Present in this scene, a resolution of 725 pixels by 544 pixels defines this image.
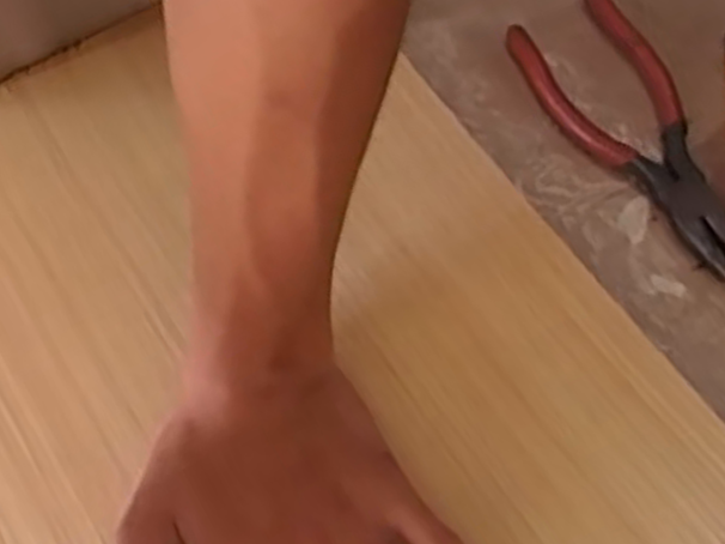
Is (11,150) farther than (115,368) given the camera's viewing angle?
Yes

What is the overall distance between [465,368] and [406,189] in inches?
3.45

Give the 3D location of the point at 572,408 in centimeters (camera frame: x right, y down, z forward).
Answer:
(8.6, 5.5, 37.8)

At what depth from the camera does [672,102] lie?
431 millimetres

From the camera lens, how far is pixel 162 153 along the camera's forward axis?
0.430 metres

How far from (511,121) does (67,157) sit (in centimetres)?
21.9

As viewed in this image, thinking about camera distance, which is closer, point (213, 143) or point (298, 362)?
point (213, 143)

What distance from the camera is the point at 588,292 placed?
0.399 meters

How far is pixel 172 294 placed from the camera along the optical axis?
0.404 meters

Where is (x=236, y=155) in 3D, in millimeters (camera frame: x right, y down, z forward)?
(-37, -35, 268)

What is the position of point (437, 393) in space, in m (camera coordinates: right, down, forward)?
(0.031, 0.050, 0.384)

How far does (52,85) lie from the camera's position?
44.7 cm

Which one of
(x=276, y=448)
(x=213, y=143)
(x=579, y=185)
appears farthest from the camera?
(x=579, y=185)

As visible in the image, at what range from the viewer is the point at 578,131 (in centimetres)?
43.2

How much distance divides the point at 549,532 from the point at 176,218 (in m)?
0.210

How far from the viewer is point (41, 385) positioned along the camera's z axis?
0.389 m

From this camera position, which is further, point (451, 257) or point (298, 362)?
point (451, 257)

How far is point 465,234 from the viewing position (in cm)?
41.2

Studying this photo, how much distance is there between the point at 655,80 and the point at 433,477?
22.1 cm

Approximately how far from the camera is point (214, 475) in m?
0.335

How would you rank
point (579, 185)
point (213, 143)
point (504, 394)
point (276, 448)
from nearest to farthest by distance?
point (213, 143)
point (276, 448)
point (504, 394)
point (579, 185)

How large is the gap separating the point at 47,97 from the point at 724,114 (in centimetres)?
33.3

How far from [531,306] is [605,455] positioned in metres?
0.069
